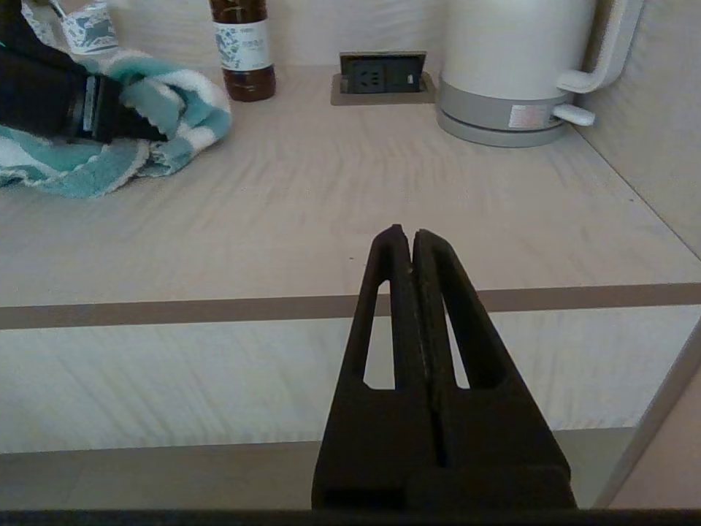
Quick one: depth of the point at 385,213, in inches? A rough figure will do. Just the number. 14
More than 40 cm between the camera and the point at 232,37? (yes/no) Yes
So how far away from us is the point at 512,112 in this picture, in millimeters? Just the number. 421
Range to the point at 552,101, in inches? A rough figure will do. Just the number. 16
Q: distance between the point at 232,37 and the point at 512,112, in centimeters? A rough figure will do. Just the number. 33
